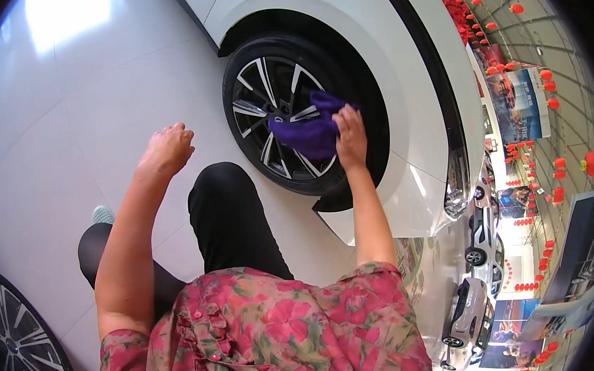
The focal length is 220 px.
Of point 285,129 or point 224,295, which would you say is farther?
point 285,129

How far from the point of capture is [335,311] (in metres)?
0.255

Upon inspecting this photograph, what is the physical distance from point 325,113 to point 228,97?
1.475 feet

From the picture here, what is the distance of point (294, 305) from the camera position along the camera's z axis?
0.238 metres

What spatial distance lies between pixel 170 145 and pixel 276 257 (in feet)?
1.152

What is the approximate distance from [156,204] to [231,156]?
825 mm

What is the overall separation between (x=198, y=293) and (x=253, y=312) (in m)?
0.106

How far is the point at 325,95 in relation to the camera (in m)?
0.520

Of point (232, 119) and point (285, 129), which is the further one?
point (232, 119)

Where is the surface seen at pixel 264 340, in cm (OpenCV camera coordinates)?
(-3.4, 17.0, 18.9)

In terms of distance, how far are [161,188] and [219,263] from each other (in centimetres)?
25.0

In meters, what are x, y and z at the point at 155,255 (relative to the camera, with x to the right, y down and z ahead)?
(-0.512, 0.250, 0.625)

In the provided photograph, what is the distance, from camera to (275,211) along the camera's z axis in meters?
1.078

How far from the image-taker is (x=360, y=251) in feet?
1.456

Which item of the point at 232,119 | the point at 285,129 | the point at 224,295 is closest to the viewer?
the point at 224,295

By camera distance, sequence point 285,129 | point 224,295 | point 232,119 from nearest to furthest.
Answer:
point 224,295
point 285,129
point 232,119

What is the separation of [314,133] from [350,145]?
122 mm

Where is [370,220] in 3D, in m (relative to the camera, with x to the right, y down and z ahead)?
(0.157, 0.072, 0.436)

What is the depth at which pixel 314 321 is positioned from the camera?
20.4 cm

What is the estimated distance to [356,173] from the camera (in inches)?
19.87

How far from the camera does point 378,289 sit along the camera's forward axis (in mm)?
293

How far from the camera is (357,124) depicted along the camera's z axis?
492 millimetres
